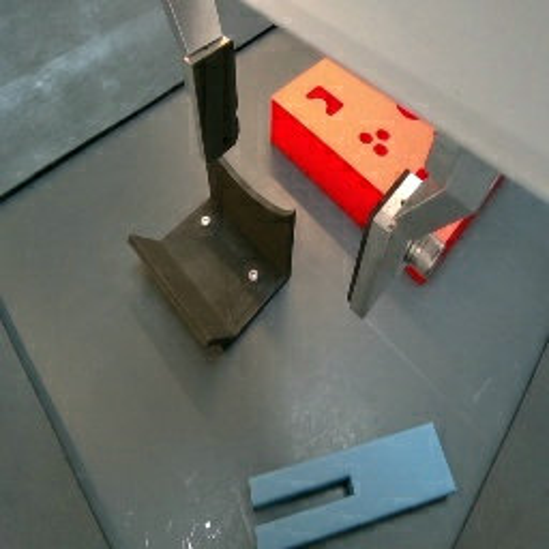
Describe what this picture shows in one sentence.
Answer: A gripper's two metal fingers reach over a grey surface holding a black bracket-like part, a red-orange block with holes in its top, and a flat blue piece with a slot.
Work out how far point [159, 39] is from the camera's viewpoint. Use inches.
Answer: Estimated at 18.4 inches.
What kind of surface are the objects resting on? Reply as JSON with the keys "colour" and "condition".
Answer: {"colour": "grey", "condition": "flat, with some scratches and pale marks"}
Give me the range from the camera to point [479, 243]. Use inches.
Answer: Its depth is about 14.4 inches.
Need depth of point [28, 134] from the camera. Use inches.
Answer: Approximately 15.6 inches.
Work out how far the dark fixture seen at [217, 269] is from the camera's viewpoint. Use inches.
Answer: Its depth is about 13.4 inches.
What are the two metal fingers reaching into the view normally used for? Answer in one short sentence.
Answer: They are normally used to grip and pick up objects.
